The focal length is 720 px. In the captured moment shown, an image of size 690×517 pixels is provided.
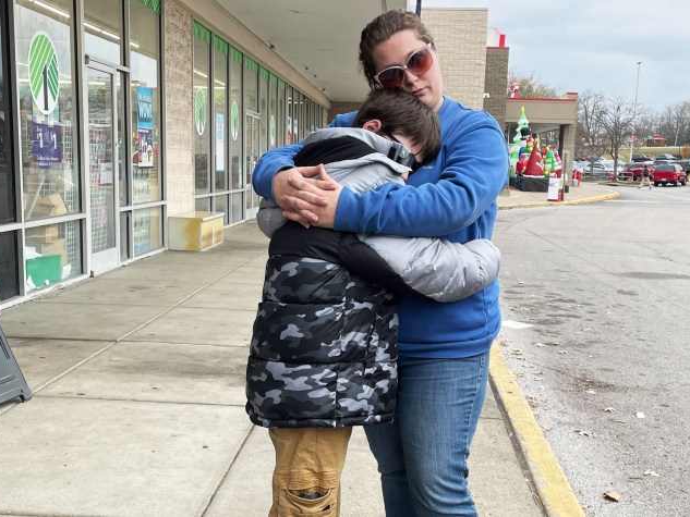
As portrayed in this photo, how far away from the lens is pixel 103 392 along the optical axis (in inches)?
173

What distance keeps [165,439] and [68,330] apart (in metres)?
2.51

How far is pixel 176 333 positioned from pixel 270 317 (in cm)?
434

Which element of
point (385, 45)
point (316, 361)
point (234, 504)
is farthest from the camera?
point (234, 504)

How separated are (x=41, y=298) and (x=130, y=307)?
962mm

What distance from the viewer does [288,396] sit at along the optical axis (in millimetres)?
1705

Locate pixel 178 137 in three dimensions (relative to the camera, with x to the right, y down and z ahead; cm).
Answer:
(-256, -186, 1111)

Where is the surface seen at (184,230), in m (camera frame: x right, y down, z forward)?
(-2.40, -0.42, 10.83)

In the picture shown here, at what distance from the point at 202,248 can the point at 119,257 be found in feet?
6.29

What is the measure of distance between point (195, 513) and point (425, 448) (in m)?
1.50

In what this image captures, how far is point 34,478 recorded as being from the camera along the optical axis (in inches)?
128

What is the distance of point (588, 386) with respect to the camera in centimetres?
523

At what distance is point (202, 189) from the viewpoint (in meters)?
12.8

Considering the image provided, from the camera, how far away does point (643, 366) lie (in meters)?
5.78

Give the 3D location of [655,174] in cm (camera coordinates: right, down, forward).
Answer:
(2143, -579, 4986)

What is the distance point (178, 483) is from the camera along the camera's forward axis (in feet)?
10.7

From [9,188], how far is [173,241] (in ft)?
14.4

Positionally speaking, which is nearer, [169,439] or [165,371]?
[169,439]

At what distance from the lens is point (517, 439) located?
4033 mm

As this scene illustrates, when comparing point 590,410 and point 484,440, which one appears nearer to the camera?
point 484,440

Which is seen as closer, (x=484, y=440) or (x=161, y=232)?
(x=484, y=440)

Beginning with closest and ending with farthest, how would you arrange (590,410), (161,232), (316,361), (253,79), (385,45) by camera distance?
(316,361)
(385,45)
(590,410)
(161,232)
(253,79)

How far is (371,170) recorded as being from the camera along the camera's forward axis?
180 centimetres
